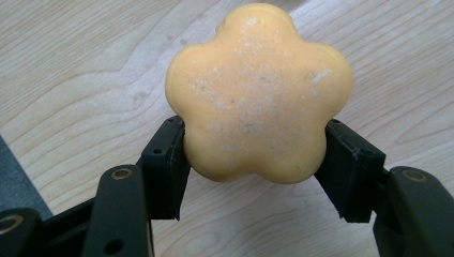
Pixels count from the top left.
Set the gripper width for the orange flower-shaped soap at (259, 82): how wide is it, in mm? Just the number.
54
